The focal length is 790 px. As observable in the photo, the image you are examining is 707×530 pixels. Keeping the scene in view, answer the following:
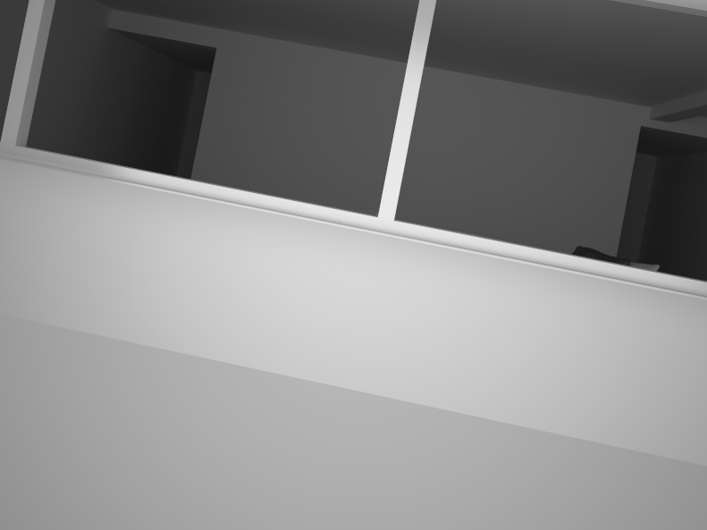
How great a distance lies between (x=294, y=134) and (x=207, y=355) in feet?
18.3

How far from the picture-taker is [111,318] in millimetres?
4331

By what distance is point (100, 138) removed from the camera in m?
10.1

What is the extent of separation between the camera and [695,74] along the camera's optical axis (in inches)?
263

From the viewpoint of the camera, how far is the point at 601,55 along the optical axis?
6.63 meters

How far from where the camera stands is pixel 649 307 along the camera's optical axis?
4098mm

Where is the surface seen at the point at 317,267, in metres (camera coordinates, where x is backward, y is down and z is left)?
(-4.21, 0.01, 0.19)

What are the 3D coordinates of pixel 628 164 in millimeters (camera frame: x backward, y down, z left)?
(-9221, -1185, -3260)

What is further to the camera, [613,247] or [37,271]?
[613,247]

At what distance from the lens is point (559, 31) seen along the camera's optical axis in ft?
19.7

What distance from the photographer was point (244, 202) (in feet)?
12.8

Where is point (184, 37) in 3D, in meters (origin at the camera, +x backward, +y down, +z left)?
(-9.47, -2.79, 2.10)

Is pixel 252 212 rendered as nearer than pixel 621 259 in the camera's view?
Yes

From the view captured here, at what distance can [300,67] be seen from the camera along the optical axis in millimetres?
9396

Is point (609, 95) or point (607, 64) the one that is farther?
point (609, 95)

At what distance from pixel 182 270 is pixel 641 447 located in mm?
2547

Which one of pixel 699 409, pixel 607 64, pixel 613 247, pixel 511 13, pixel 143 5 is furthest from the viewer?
pixel 613 247

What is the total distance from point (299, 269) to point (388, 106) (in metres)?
5.54

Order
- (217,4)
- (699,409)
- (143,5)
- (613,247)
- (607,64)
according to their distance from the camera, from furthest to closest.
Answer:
(613,247), (143,5), (217,4), (607,64), (699,409)

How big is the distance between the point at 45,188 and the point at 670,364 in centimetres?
343

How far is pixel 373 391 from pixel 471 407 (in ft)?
1.69

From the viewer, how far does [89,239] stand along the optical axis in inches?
169

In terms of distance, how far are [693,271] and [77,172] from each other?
910 centimetres
